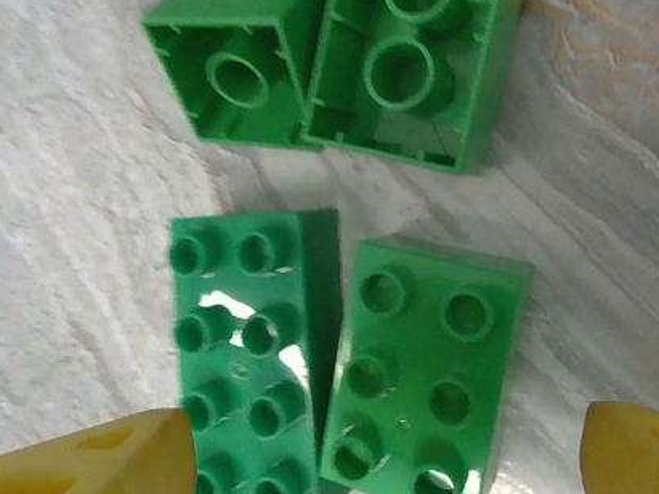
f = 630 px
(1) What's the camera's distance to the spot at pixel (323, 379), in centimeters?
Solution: 13.3 cm
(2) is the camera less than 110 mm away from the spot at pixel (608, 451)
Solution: yes
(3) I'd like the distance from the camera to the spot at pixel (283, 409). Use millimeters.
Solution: 126 mm
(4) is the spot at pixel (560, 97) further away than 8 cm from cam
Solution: yes
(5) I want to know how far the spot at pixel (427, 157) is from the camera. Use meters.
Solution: 0.110 m
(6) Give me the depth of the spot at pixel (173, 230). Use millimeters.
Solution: 137 mm
